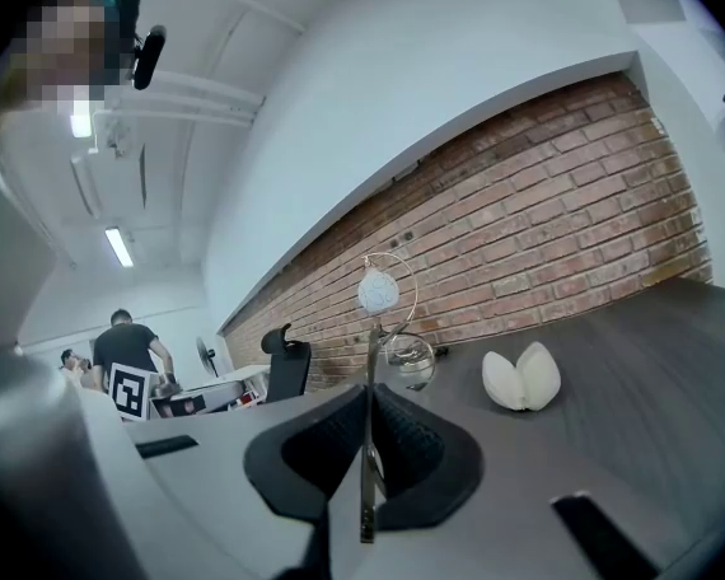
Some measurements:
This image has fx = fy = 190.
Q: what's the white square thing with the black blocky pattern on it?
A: it looks like a printed fiducial marker, the kind used for camera tracking.
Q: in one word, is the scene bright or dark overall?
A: bright
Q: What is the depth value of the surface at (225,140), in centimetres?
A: 158.3 cm.
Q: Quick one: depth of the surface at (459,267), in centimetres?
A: 61.6 cm.
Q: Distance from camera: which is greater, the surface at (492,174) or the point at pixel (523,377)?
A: The surface at (492,174).
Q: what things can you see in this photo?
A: there's a black gripper holding a thin metallic object, a white two-lobed object on a dark table, a brick wall, a black chair, a fan, a marker board and some people.
